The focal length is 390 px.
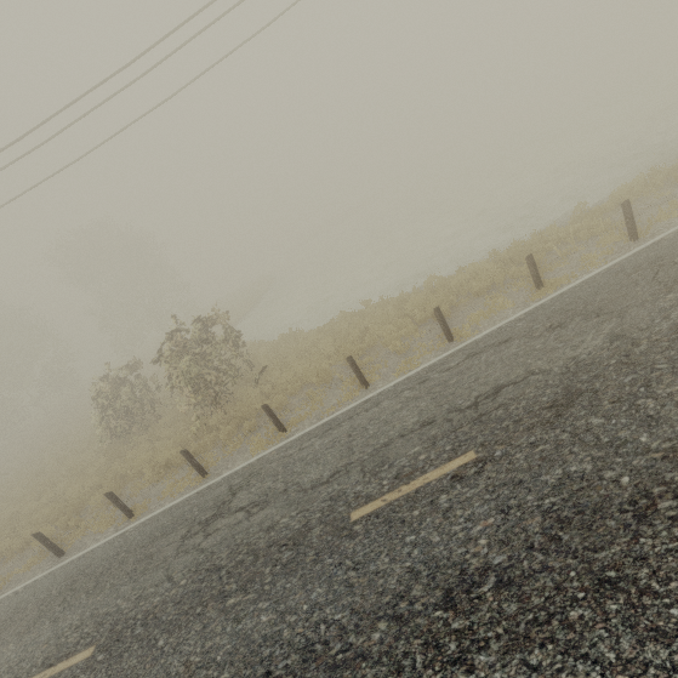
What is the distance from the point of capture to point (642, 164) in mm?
14803

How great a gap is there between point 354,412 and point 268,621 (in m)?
4.64

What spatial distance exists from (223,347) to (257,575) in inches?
363

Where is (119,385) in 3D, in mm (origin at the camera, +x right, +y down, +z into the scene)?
(-9641, 2059, 17272)

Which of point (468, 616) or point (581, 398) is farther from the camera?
point (581, 398)

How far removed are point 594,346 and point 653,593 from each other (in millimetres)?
4198

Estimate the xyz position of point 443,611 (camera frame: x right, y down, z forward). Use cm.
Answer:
(118, 308, 421)

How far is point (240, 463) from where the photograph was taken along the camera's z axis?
10.3 meters

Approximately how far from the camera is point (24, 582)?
10688mm

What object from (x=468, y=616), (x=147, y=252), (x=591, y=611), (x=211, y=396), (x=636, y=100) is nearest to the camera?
(x=591, y=611)

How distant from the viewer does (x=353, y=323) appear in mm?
14556

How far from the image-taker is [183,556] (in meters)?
7.65

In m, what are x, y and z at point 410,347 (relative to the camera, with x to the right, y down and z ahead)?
(2.06, 0.26, 11.05)

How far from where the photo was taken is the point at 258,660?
4.86 m

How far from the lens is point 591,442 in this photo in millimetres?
5045

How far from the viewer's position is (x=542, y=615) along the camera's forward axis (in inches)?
146

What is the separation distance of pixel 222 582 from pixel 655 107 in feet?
99.2

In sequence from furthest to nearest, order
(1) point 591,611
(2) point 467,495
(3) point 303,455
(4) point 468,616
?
(3) point 303,455 > (2) point 467,495 > (4) point 468,616 > (1) point 591,611

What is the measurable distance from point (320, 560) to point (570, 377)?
494 centimetres

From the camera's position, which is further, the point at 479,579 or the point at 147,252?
the point at 147,252

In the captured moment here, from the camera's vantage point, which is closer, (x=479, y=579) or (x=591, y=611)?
(x=591, y=611)
